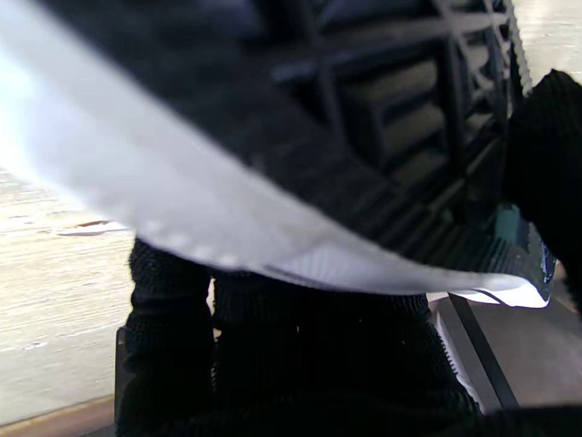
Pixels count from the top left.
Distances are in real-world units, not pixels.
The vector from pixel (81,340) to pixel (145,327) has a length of 21 cm.
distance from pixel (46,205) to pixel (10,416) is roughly 40 cm
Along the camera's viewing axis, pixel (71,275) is 18 cm out.
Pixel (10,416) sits 39 cm from the camera.
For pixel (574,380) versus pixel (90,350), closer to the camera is pixel (90,350).
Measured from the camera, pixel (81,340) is 26 cm away.
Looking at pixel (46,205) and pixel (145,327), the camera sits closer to pixel (145,327).
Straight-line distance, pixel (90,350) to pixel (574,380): 64 cm.
